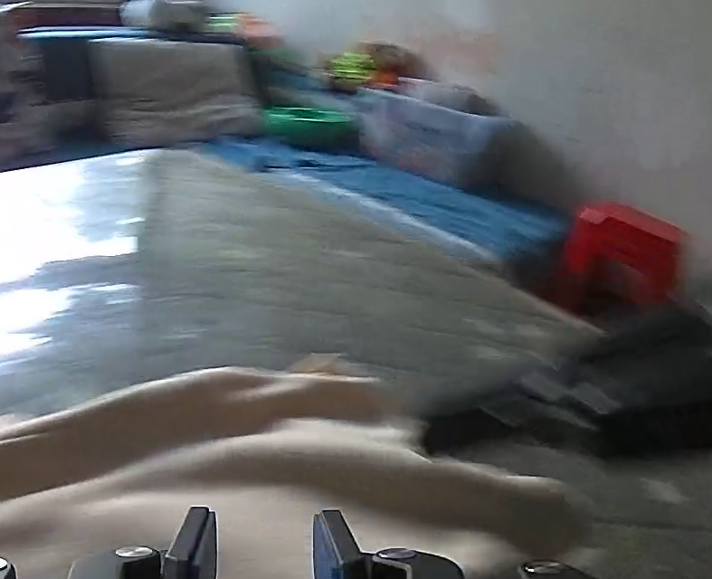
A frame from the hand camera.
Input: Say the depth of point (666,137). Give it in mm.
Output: 1891mm
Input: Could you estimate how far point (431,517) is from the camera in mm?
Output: 205mm
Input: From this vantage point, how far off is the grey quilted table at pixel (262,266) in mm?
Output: 470mm
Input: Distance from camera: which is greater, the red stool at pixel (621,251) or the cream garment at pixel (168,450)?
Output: the red stool
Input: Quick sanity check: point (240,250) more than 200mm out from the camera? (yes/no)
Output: yes
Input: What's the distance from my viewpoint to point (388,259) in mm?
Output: 527mm
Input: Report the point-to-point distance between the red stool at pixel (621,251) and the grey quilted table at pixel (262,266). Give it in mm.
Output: 1458mm
